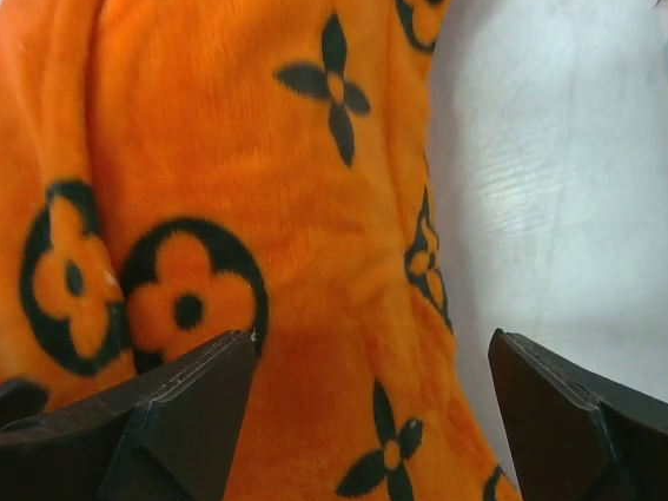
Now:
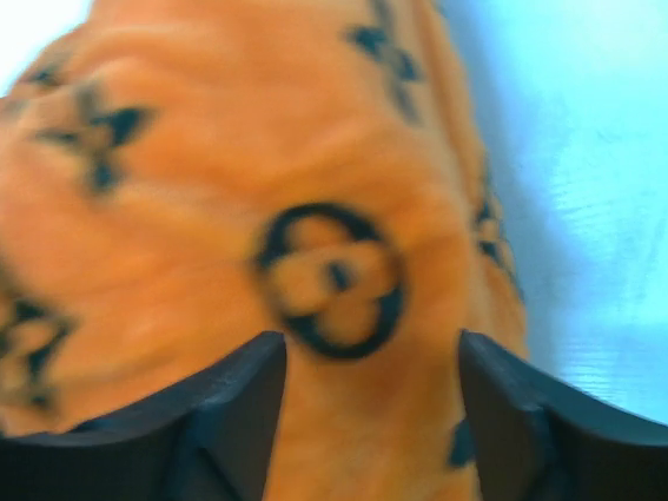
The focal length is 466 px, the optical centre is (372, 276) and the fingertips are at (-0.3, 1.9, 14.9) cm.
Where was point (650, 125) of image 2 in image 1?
[545, 101]
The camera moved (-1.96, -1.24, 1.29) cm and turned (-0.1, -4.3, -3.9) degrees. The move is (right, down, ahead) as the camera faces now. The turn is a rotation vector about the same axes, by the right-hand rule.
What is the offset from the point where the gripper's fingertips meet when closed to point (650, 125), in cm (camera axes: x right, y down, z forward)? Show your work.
Match in image 1: (545, 101)
Lens distortion: small
Corrected for the turn = (545, 101) rotated by (0.1, 4.3, 3.9) degrees = (598, 108)
Shift in x = 598 - 650 = -52 px
Pixels from centre = 598 - 372 = 226 px
Depth = (focal length · move right - pixels from centre · move ahead) / shift = (466 · (-1.96) - 226 · 1.29) / (-52) = (-913.36 - 291.54) / (-52) = -1204.9 / (-52) = 23.2 cm
Right of the camera ≈ 14.1 cm
Down from the camera ≈ -7.6 cm
From the fingertips = (right, down, depth) - fingertips = (14.1, -7.6, 23.2) - (-0.3, 1.9, 14.9) = (14.4, -9.5, 8.3) cm
Would the fingertips close on that exact spot? no
